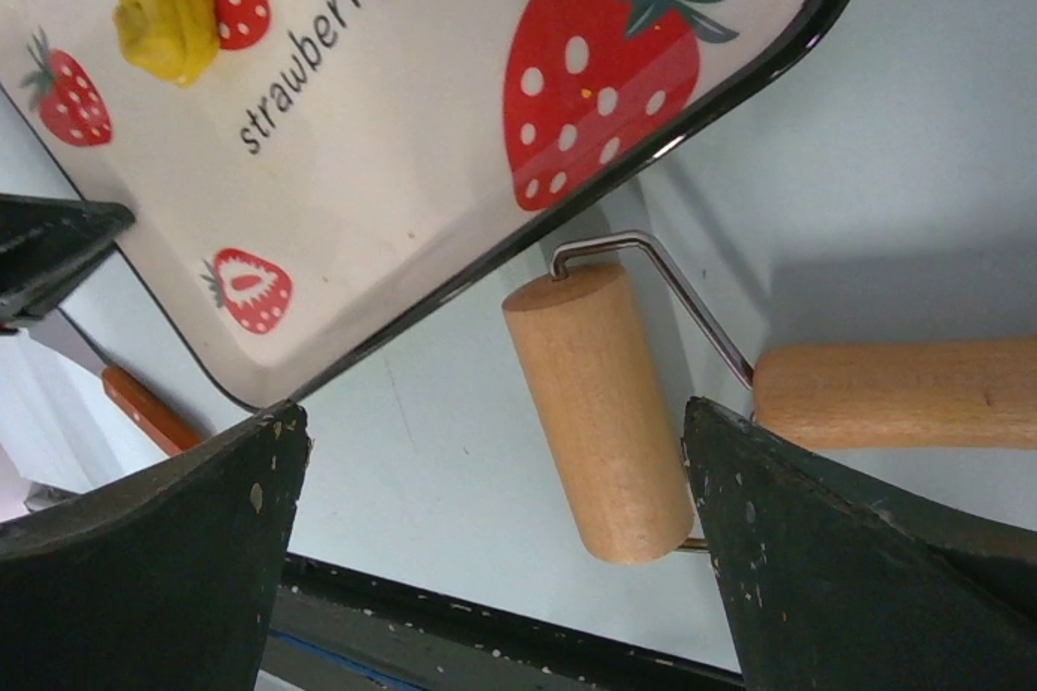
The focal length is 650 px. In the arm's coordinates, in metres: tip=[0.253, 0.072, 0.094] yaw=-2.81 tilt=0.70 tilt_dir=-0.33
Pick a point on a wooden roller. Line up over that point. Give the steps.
Wooden roller: at (572, 317)
Where the gripper would land: (597, 321)
Error right in the image ≈ -0.006 m
Error up in the image ≈ 0.001 m
Image right, in the arm's axes = (cos(yaw), sin(yaw)) = (cos(-2.81), sin(-2.81)) = (-0.946, -0.326)
Image up, in the arm's axes = (-sin(yaw), cos(yaw)) = (0.326, -0.946)
Move = error right * image right + error up * image up = -0.006 * (-0.946, -0.326) + 0.001 * (0.326, -0.946) = (0.006, 0.001) m
New position = tip + move = (0.253, 0.072) + (0.006, 0.001) = (0.259, 0.073) m
Distance to move = sqrt(0.006^2 + 0.001^2) = 0.006 m
Lined up before the move (within 0.02 m)? 0.006 < 0.02, so yes
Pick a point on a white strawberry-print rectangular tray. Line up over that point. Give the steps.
White strawberry-print rectangular tray: at (418, 111)
Where the gripper would land: (597, 321)
Error right in the image ≈ -0.082 m
Error up in the image ≈ 0.050 m
Image right, in the arm's axes = (cos(yaw), sin(yaw)) = (cos(-2.81), sin(-2.81)) = (-0.946, -0.326)
Image up, in the arm's axes = (-sin(yaw), cos(yaw)) = (0.326, -0.946)
Move = error right * image right + error up * image up = -0.082 * (-0.946, -0.326) + 0.050 * (0.326, -0.946) = (0.094, -0.021) m
New position = tip + move = (0.253, 0.072) + (0.094, -0.021) = (0.347, 0.051) m
Distance to move = sqrt(0.094^2 + (-0.021)^2) = 0.096 m
Lined up before the move (within 0.02 m)? 0.096 >= 0.02, so no
